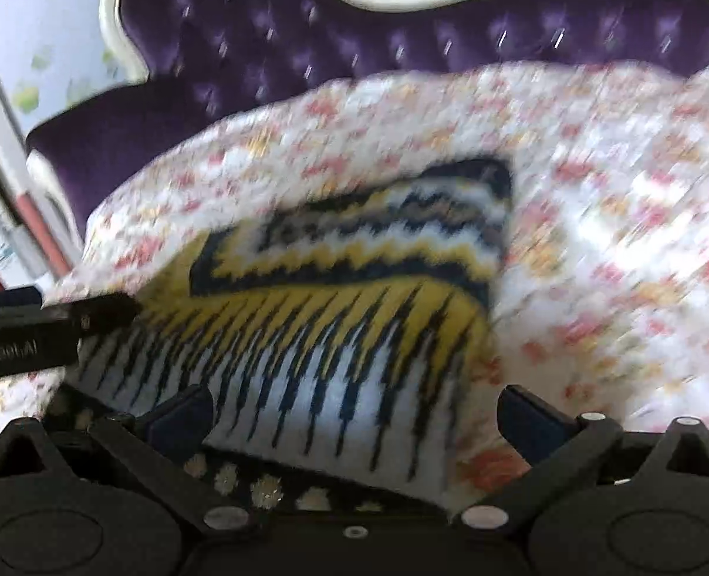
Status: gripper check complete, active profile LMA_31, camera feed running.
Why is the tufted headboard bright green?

The tufted headboard is not green; it is purple.

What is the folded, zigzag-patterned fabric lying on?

It is lying on a floral bed covering.

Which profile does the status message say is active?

LMA_31

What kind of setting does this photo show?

It shows a bed, most likely in a bedroom.

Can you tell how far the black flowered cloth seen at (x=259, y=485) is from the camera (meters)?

It's about 0.127 m away.

